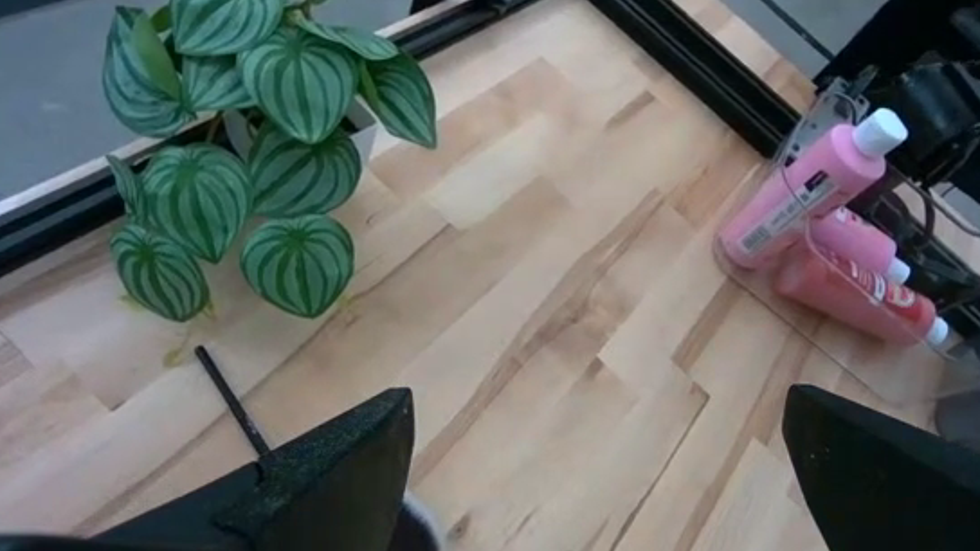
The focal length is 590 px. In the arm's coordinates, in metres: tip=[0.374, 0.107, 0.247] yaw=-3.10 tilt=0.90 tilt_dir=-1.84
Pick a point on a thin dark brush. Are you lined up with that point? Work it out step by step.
Thin dark brush: pixel (236, 406)
Going straight down, the gripper lands at: (401, 548)
Error right in the image ≈ -0.099 m
Error up in the image ≈ 0.069 m
Image right, in the arm's axes = (cos(yaw), sin(yaw)) = (cos(-3.10), sin(-3.10)) = (-0.999, -0.042)
Image up, in the arm's axes = (-sin(yaw), cos(yaw)) = (0.042, -0.999)
Move = error right · image right + error up · image up = -0.099 · (-0.999, -0.042) + 0.069 · (0.042, -0.999) = (0.102, -0.065) m
New position = tip + move = (0.374, 0.107) + (0.102, -0.065) = (0.476, 0.042) m
Length of the move = √(0.102² + (-0.065)²) = 0.121 m
Lined up (within 0.02 m)? 0.121 ≥ 0.02, so no
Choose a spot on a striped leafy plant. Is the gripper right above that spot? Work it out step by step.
Striped leafy plant: pixel (253, 132)
Going straight down, the gripper lands at: (401, 548)
Error right in the image ≈ -0.116 m
Error up in the image ≈ 0.204 m
Image right, in the arm's axes = (cos(yaw), sin(yaw)) = (cos(-3.10), sin(-3.10)) = (-0.999, -0.042)
Image up, in the arm's axes = (-sin(yaw), cos(yaw)) = (0.042, -0.999)
Move = error right · image right + error up · image up = -0.116 · (-0.999, -0.042) + 0.204 · (0.042, -0.999) = (0.124, -0.199) m
New position = tip + move = (0.374, 0.107) + (0.124, -0.199) = (0.498, -0.092) m
Length of the move = √(0.124² + (-0.199)²) = 0.234 m
Lined up (within 0.02 m)? 0.234 ≥ 0.02, so no
